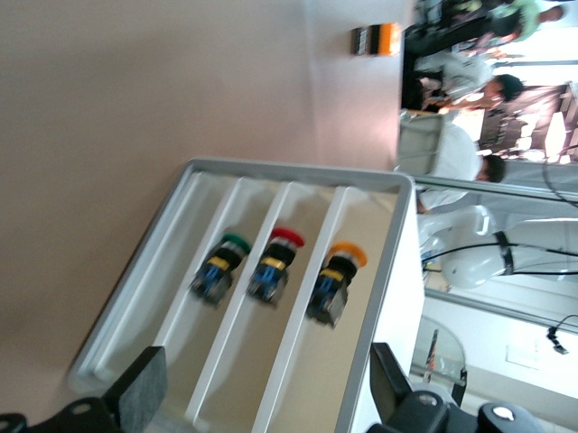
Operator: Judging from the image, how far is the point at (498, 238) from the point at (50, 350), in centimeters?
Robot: ~89.7 cm
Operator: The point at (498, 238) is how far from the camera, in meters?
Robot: ~0.844 m
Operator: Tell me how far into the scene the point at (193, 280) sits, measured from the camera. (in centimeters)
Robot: ~36.5 cm
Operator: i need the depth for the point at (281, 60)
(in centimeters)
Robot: ~61.2 cm
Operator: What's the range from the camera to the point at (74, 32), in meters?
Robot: ~0.313 m
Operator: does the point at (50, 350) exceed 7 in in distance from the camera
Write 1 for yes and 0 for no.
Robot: 1
